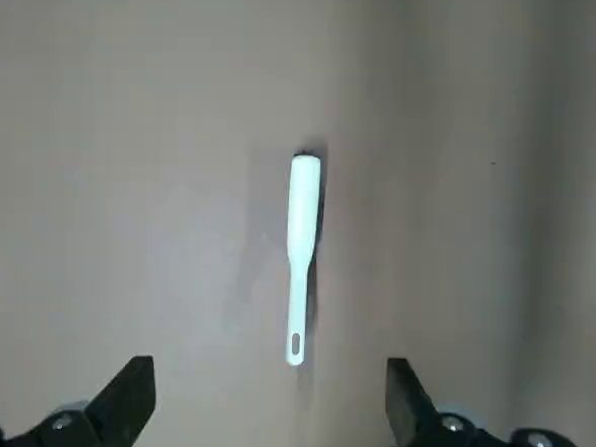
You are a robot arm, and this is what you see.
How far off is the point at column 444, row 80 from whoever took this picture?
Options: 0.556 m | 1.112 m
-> 0.556 m
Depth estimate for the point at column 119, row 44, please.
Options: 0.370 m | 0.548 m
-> 0.548 m
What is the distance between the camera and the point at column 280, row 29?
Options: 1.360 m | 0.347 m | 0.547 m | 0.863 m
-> 0.547 m
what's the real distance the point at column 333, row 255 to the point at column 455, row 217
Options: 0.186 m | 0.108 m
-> 0.186 m
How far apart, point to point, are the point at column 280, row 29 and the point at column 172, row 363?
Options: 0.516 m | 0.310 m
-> 0.516 m
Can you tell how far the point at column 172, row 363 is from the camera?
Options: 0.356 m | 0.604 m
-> 0.604 m
